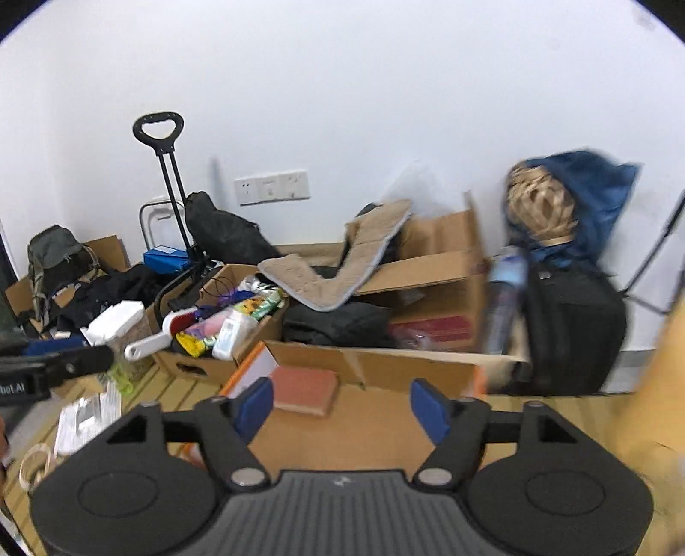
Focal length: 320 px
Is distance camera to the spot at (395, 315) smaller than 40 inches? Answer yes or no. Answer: Yes
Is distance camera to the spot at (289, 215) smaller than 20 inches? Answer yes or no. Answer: No
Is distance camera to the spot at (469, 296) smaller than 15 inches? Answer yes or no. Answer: No
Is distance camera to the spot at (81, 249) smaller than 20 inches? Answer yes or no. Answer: No
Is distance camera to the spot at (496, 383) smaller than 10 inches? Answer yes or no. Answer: No
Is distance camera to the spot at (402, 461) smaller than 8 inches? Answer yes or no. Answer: No
